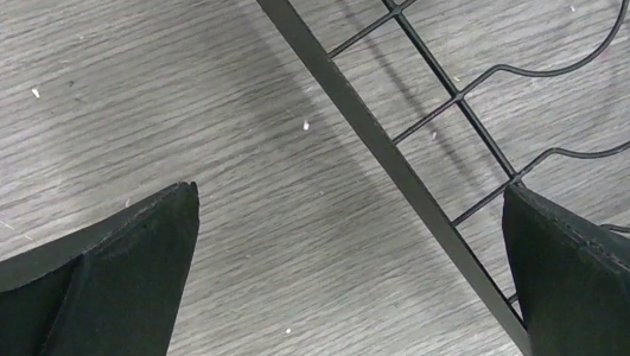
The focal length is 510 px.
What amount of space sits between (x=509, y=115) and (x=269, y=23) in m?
0.100

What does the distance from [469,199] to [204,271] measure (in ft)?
0.342

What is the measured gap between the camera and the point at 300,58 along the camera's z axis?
7.46 inches

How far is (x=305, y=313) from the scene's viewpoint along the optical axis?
0.200m

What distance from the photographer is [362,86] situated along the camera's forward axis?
0.192 meters

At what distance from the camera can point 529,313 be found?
0.411 ft

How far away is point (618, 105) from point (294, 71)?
13.3cm

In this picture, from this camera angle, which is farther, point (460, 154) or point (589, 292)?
point (460, 154)

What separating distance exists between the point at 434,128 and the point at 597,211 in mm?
78

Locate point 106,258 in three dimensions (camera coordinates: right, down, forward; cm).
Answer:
(-3.9, 1.5, 10.1)

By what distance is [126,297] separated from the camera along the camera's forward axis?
11.0 centimetres

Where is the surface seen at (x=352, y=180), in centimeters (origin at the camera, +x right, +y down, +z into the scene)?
(1.5, 0.1, 19.6)

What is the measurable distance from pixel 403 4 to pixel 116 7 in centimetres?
10.4

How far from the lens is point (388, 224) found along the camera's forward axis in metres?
0.198

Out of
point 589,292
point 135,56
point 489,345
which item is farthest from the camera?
point 489,345

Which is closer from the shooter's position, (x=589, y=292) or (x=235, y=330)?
(x=589, y=292)

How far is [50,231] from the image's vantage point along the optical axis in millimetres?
191

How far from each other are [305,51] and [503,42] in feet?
0.256

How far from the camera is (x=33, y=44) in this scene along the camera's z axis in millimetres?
183

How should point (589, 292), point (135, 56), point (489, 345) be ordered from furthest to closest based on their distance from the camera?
point (489, 345) > point (135, 56) > point (589, 292)

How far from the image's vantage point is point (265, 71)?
0.189m

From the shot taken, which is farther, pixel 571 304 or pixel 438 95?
pixel 438 95

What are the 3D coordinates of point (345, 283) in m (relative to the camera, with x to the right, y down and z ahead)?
(0.012, 0.040, 0.200)
